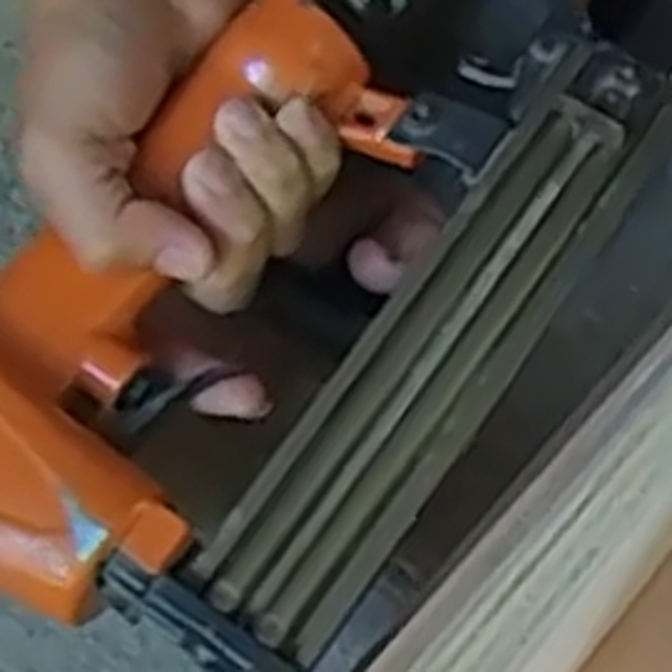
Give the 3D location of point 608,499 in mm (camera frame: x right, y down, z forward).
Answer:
(71, 42, 397)

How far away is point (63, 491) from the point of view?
39.3cm

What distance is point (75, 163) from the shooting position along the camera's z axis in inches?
16.01

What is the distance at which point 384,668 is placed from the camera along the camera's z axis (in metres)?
0.390

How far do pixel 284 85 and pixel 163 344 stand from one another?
84mm

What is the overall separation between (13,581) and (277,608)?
6.7 centimetres

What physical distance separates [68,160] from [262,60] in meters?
0.071

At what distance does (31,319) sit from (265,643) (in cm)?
11.0

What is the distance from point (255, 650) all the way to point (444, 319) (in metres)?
0.102

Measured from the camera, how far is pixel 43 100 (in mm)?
411

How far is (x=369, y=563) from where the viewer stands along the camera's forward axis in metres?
0.406

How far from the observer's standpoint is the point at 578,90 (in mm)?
439

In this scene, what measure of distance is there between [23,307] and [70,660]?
4.07 inches

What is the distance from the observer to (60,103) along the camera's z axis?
409 millimetres

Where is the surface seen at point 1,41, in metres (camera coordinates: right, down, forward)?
(-0.134, -0.118, 0.600)

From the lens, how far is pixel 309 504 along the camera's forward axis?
1.338 feet

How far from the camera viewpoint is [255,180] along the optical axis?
1.400 feet

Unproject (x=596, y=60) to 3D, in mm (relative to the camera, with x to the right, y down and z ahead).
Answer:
(77, -81, 441)
